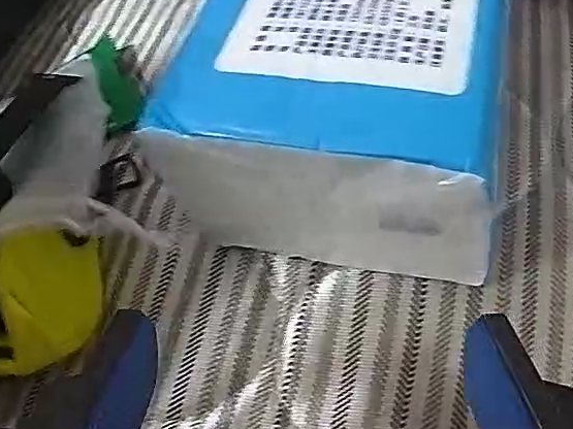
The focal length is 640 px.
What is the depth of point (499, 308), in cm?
17.3
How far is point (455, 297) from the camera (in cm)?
17.7
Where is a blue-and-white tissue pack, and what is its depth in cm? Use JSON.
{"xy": [324, 113], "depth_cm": 14.8}
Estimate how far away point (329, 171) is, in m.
0.148
